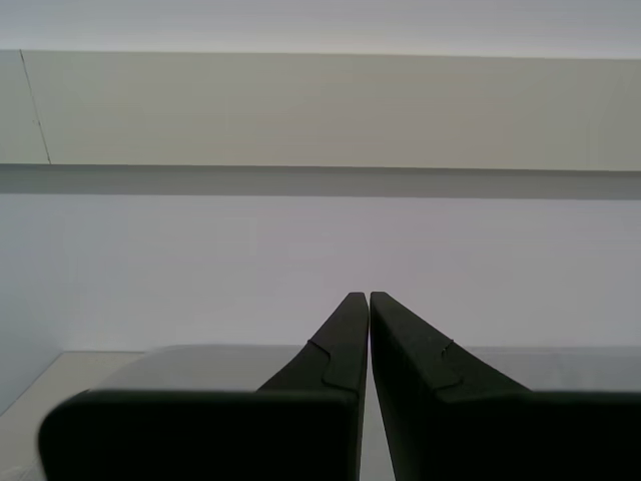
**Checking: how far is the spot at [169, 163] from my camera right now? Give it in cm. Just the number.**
42.3

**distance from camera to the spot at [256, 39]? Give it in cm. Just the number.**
42.2

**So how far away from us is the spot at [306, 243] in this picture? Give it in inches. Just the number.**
21.2

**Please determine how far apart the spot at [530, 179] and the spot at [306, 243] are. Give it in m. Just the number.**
0.302

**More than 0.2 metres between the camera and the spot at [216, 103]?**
Yes

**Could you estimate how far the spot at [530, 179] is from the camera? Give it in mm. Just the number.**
505

